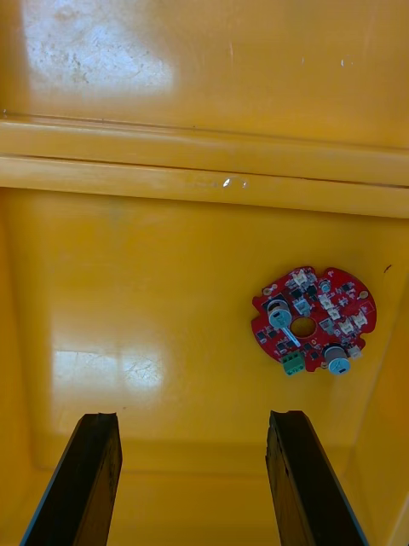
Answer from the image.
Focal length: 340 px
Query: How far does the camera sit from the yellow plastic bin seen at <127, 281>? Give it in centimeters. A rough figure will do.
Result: Estimated at 25 centimeters.
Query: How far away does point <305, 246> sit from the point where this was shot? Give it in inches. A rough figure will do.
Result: The camera is 10 inches from point <305, 246>.
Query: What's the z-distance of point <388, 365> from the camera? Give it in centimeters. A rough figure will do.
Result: I'd estimate 27 centimeters.
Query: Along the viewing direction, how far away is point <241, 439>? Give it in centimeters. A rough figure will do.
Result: Approximately 31 centimeters.
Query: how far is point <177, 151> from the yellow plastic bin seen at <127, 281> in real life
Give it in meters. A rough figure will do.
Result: approx 0.12 meters
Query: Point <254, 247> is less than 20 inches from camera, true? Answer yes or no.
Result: yes
